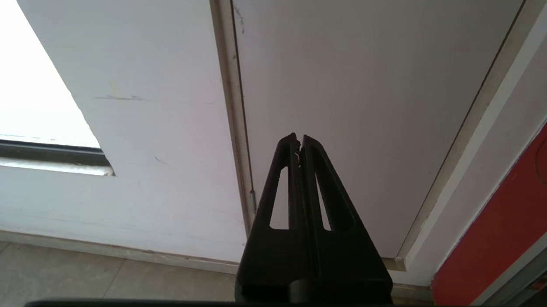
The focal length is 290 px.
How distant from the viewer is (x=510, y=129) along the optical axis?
1.925 ft

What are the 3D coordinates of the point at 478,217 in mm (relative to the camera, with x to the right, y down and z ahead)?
(540, 170, 741)

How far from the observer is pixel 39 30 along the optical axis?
23.95 inches

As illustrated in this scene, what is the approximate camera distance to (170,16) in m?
0.549

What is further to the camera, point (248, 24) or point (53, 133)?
point (53, 133)

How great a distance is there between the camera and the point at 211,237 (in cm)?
106.3

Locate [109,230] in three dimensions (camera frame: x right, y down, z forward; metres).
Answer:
(-0.663, 0.313, 1.152)

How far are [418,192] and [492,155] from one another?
0.676ft

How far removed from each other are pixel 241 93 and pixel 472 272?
2.507 ft

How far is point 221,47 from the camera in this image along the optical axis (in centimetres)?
58.9

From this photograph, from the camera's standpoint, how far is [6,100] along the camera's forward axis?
0.868m

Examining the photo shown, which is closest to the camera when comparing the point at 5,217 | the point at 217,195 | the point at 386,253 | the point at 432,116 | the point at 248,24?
the point at 248,24

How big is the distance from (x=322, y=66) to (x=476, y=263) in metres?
0.648

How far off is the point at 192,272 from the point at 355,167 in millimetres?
861

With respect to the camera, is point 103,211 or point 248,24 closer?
point 248,24

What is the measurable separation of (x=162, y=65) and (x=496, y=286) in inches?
35.82

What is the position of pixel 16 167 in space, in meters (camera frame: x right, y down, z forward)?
(-0.872, 0.048, 0.966)

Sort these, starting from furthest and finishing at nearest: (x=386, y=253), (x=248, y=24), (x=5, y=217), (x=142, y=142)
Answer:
(x=5, y=217), (x=386, y=253), (x=142, y=142), (x=248, y=24)

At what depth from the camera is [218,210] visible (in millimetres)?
944

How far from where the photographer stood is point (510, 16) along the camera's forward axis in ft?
1.599

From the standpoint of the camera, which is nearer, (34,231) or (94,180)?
(94,180)

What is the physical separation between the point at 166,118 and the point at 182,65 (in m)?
0.164

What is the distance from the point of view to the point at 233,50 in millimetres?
605
